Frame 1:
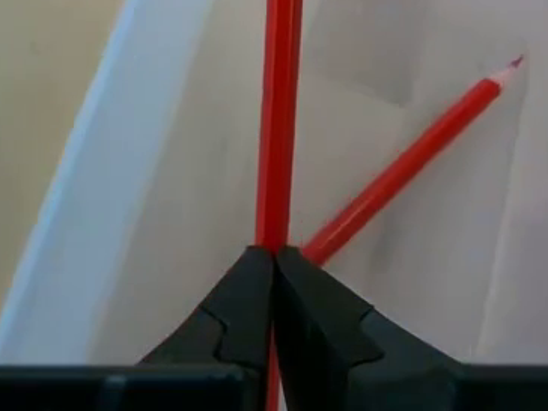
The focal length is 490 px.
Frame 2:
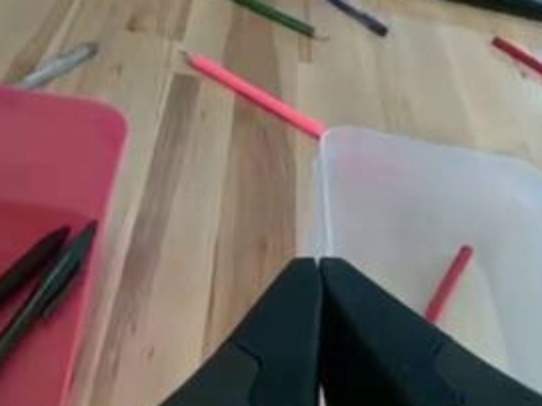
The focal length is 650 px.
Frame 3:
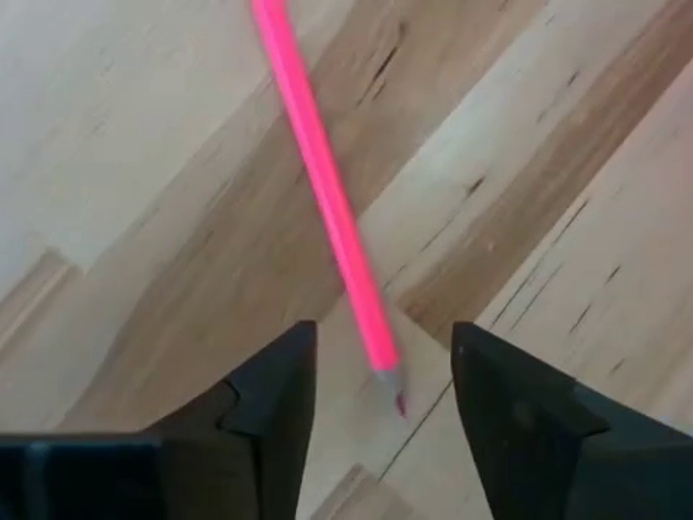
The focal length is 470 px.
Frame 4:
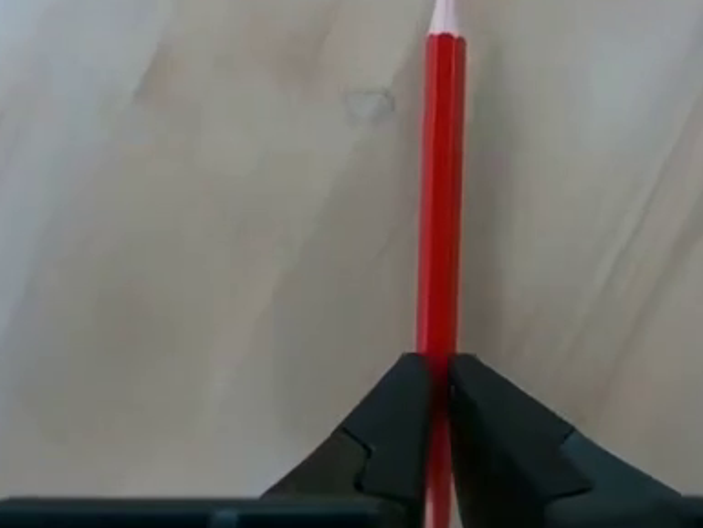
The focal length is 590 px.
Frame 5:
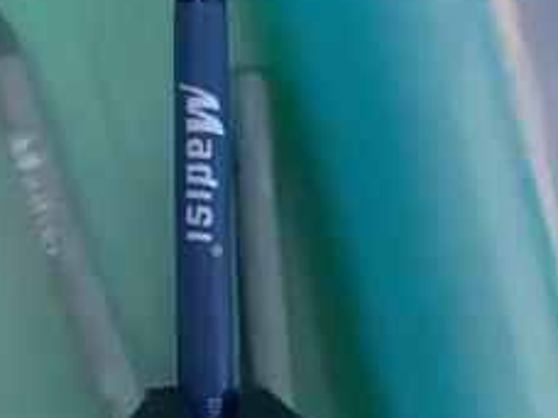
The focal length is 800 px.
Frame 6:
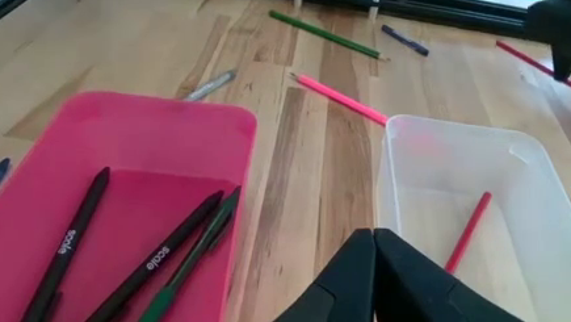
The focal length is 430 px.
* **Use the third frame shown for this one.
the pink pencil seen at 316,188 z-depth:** 13 centimeters
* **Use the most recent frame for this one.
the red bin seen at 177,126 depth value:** 32 centimeters
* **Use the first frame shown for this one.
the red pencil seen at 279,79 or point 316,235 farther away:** point 316,235
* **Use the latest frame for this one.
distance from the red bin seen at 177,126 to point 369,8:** 39 centimeters
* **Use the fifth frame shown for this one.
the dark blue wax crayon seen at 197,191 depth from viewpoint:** 11 centimeters
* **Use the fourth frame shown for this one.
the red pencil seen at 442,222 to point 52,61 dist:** 8 centimeters
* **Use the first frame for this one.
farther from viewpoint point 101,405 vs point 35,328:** point 35,328
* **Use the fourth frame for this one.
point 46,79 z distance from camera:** 12 centimeters
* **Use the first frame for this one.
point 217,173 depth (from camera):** 15 centimeters
